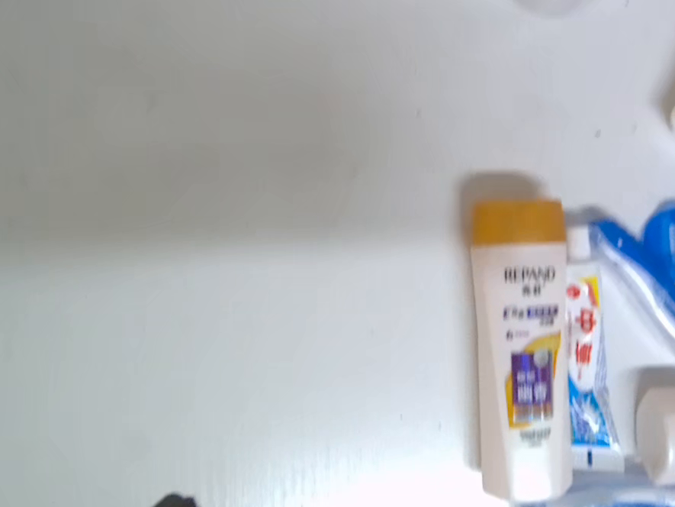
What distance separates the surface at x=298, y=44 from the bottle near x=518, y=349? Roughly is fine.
15 centimetres.
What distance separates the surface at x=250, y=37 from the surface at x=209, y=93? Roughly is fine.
3 centimetres.
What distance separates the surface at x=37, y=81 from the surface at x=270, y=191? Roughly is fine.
9 centimetres.
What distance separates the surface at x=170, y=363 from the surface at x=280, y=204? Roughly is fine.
7 centimetres.
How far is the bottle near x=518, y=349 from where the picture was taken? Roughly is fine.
21 centimetres.
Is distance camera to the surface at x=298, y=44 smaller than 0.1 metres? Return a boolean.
False
